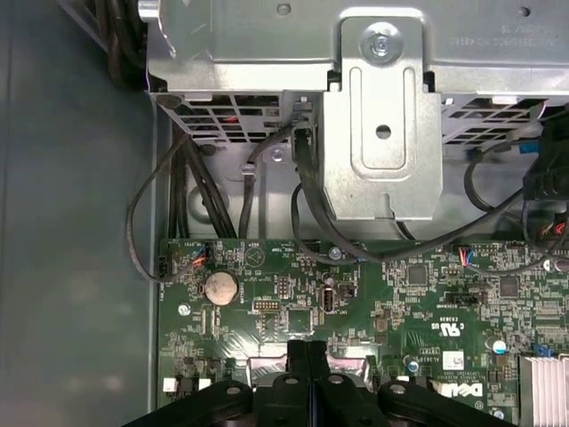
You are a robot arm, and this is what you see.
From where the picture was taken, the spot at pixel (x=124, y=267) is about eighteen centimetres away.
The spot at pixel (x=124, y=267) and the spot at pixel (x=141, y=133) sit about eight centimetres from each other.
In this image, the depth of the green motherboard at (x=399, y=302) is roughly twenty-two centimetres.
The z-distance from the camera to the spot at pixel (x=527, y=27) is fourteen centimetres.
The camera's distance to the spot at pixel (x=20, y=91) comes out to ten centimetres.
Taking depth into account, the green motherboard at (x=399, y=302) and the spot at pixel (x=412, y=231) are five centimetres apart.
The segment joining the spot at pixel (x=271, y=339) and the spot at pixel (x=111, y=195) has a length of thirteen centimetres.
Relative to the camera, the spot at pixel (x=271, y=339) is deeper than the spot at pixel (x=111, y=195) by five centimetres.
